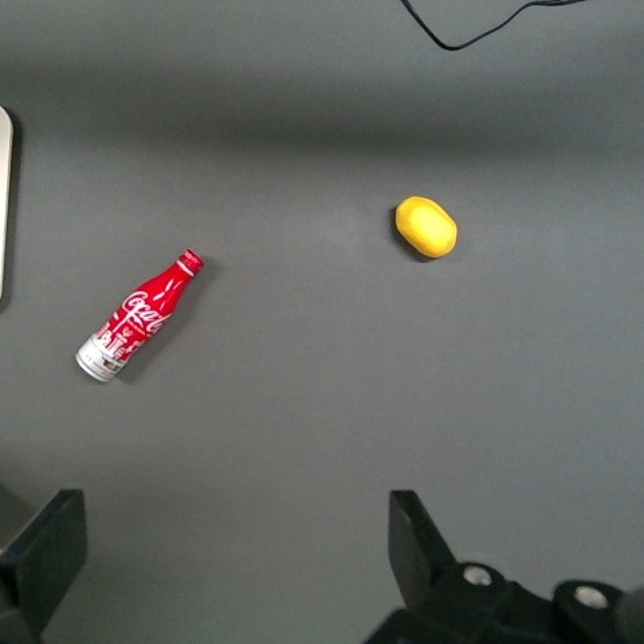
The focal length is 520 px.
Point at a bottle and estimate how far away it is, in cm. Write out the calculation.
Pixel: (142, 314)
Endpoints: (88, 372), (197, 255)
Apparent size = √((197 - 88)² + (372 - 255)²) = 160 px
Physical size ≈ 19.4 cm
Depth = focal length × physical size / apparent size = 520 × 19.4 / 160 = 63.0 cm
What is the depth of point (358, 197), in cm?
64.9
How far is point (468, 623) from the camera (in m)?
0.08
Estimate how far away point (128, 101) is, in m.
0.64
